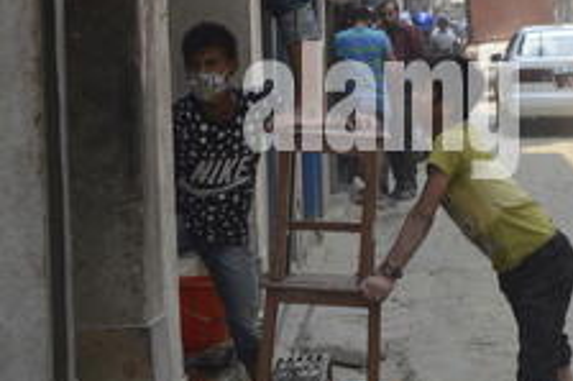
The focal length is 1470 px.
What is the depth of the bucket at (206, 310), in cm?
580.5
